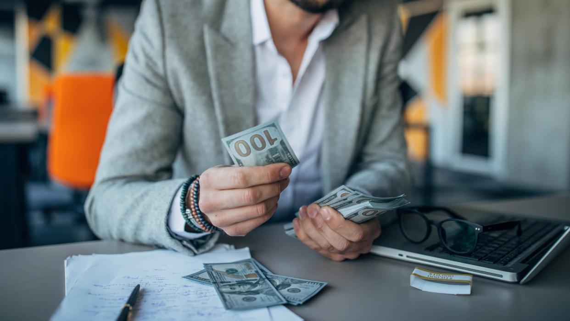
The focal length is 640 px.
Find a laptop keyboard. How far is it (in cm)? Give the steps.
Position in the image: (503, 242)
Endpoints: (427, 250), (557, 225)
Size in pixels = √((557 - 427)² + (250 - 225)²) = 132 px
Actual size ≈ 19.3 cm
Distance = focal length × actual size / size in pixels = 640 × 19.3 / 132 = 93.6 cm
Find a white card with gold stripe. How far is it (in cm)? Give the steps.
Position in the image: (441, 281)
Endpoints: (410, 278), (471, 285)
Size in pixels = √((471 - 410)² + (285 - 278)²) = 61 px
Actual size ≈ 7.8 cm
Distance = focal length × actual size / size in pixels = 640 × 7.8 / 61 = 81.8 cm
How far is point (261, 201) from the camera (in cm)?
85.4
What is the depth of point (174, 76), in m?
1.122
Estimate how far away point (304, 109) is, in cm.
127.7
